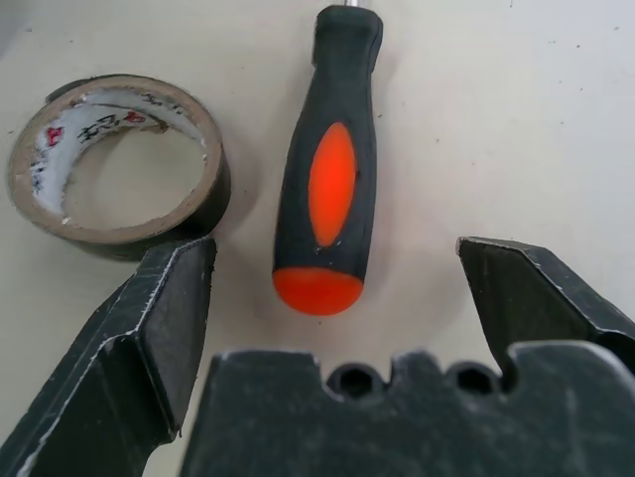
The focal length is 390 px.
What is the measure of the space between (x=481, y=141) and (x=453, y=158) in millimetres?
13

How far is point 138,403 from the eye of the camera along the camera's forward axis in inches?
2.43

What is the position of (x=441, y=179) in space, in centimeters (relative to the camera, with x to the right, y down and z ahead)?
(4.1, -1.8, 12.7)

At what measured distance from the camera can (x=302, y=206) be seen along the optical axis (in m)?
0.101

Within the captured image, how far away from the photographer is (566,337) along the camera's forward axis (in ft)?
0.214

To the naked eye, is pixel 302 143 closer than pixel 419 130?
Yes

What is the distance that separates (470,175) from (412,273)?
0.041 metres

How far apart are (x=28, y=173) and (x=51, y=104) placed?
0.020 m

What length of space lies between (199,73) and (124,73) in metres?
0.025

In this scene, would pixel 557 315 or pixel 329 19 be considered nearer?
pixel 557 315

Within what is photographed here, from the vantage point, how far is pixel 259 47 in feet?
0.452

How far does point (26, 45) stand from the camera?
0.129m

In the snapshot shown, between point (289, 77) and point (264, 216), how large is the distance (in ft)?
0.170

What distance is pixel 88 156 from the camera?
11.8 centimetres

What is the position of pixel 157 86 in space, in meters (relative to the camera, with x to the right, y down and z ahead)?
(-0.043, -0.041, 0.109)

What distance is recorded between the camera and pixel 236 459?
42 mm

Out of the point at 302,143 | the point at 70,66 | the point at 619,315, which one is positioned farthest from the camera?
the point at 70,66

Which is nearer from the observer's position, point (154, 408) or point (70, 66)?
point (154, 408)

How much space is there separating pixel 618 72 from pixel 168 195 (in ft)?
0.566

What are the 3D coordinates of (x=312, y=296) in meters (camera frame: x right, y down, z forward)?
(-0.001, 0.015, 0.098)

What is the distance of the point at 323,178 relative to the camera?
10.3 cm

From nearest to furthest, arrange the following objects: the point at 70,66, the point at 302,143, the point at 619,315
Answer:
the point at 619,315, the point at 302,143, the point at 70,66

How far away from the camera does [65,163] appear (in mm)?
113
